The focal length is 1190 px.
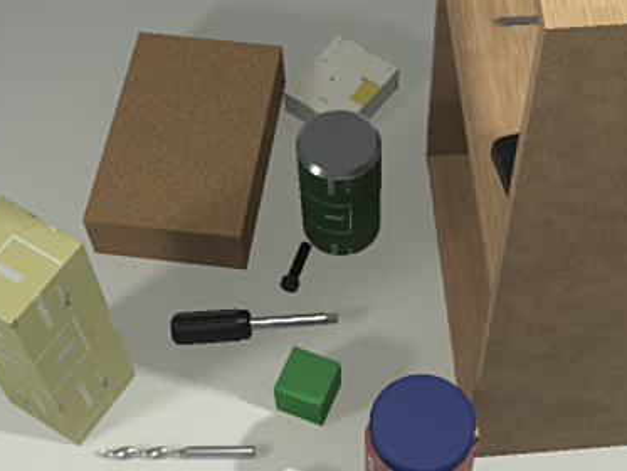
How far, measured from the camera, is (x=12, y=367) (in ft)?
2.756

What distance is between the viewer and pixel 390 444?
0.772 metres

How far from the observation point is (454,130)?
100.5cm

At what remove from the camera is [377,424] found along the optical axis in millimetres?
779

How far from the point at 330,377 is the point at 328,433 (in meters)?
0.048

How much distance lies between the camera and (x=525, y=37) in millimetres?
792

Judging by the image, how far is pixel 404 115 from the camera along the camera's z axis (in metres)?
1.073

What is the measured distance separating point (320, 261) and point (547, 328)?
0.310 meters

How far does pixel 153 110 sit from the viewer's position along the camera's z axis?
101.9cm

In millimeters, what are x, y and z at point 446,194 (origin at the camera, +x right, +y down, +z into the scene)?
(114, -35, 1015)

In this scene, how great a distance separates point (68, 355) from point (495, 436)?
1.018 feet

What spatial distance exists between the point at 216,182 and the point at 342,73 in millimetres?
169

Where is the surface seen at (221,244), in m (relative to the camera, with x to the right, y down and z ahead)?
(-0.074, 0.007, 0.965)

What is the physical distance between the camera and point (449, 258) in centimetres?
98.2

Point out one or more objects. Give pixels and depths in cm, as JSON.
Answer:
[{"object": "box", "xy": [187, 152], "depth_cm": 99.5}, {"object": "jar", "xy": [419, 455], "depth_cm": 76.7}, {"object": "bolt", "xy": [296, 268], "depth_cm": 98.1}]
